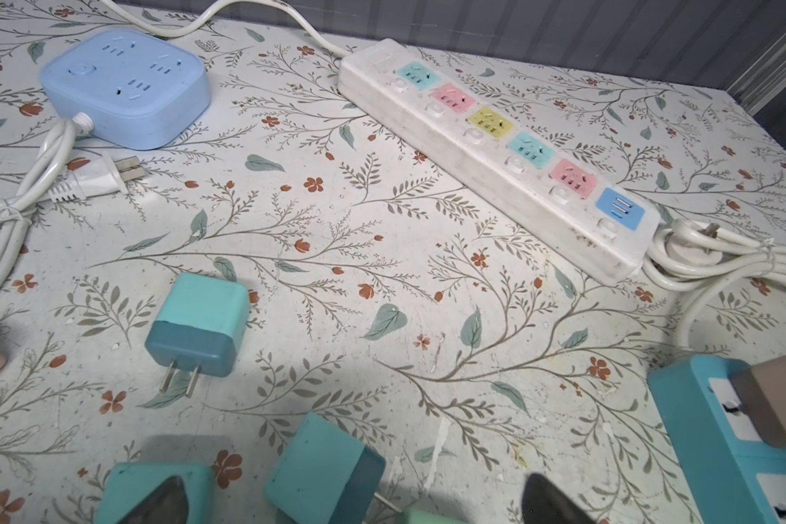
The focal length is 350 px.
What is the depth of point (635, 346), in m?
0.254
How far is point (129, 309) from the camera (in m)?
0.208
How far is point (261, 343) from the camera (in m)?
0.211
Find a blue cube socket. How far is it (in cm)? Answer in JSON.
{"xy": [323, 482], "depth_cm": 15.5}
